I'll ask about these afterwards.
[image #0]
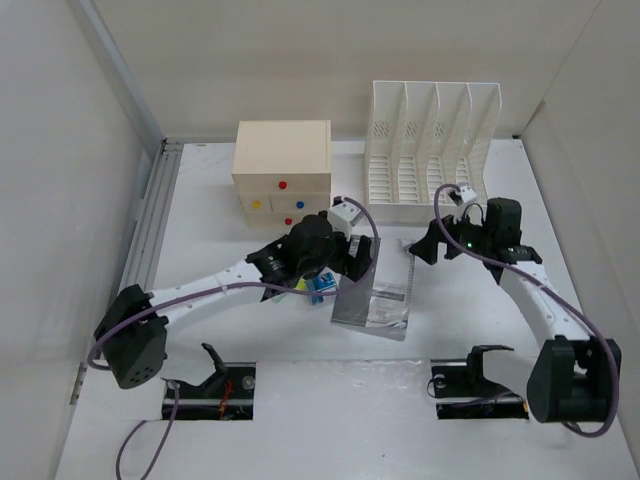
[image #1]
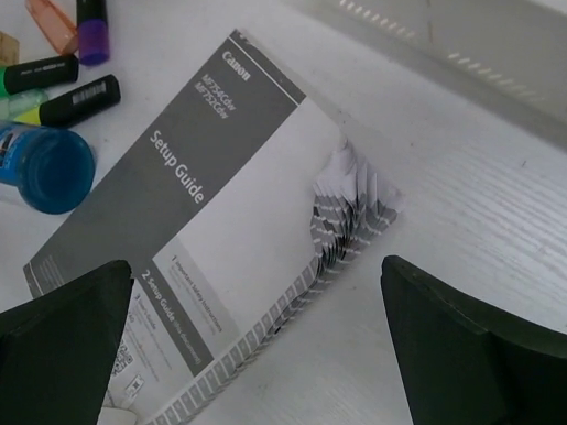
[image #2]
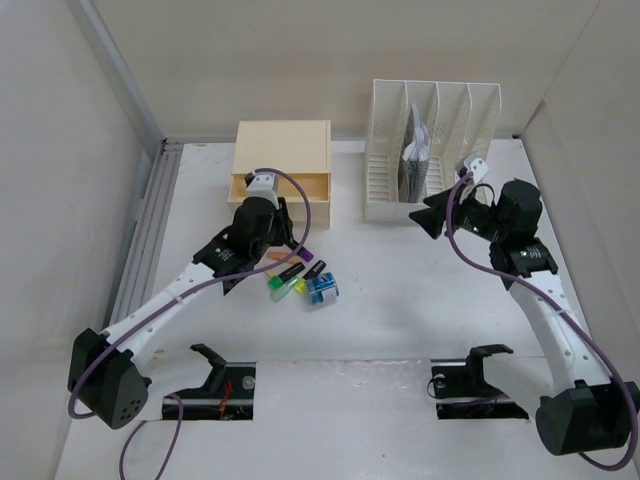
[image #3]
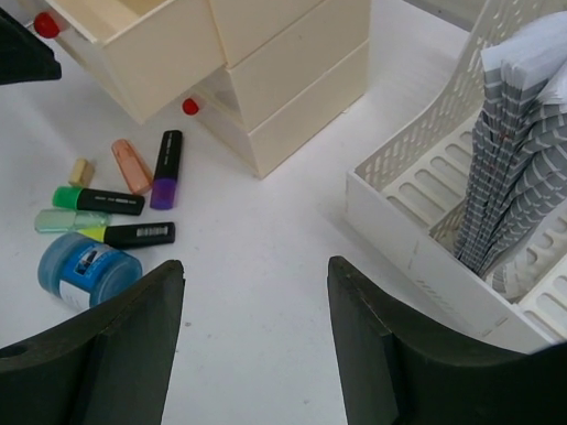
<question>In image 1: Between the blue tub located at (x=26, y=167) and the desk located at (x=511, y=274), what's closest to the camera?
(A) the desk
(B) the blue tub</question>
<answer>(A) the desk</answer>
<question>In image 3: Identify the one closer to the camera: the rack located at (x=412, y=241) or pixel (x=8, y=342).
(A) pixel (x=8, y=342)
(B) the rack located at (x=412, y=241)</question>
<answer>(B) the rack located at (x=412, y=241)</answer>
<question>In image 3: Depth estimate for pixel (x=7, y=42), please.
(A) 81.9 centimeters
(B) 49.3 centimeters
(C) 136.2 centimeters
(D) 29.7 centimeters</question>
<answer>(D) 29.7 centimeters</answer>
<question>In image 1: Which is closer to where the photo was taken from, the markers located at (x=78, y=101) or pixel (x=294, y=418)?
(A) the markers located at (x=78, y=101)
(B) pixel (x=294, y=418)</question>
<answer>(B) pixel (x=294, y=418)</answer>
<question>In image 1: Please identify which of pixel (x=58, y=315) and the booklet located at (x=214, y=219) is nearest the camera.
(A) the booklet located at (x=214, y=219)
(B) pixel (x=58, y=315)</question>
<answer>(B) pixel (x=58, y=315)</answer>
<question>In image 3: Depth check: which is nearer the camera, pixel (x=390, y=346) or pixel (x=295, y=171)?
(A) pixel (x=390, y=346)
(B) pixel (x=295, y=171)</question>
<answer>(A) pixel (x=390, y=346)</answer>
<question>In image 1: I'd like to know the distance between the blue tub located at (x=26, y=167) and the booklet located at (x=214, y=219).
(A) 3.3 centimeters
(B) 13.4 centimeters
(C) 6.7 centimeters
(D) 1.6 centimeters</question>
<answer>(B) 13.4 centimeters</answer>
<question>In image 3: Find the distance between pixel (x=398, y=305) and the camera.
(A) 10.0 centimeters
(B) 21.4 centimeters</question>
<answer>(A) 10.0 centimeters</answer>
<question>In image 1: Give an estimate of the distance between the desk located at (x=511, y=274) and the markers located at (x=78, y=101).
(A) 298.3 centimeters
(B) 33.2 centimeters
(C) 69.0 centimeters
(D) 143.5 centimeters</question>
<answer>(B) 33.2 centimeters</answer>
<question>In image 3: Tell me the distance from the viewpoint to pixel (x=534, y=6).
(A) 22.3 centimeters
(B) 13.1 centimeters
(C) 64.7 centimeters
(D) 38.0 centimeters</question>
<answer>(D) 38.0 centimeters</answer>
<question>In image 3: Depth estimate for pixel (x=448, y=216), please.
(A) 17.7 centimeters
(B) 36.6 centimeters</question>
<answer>(B) 36.6 centimeters</answer>
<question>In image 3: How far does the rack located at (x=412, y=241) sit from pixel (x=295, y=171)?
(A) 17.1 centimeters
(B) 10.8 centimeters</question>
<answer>(A) 17.1 centimeters</answer>
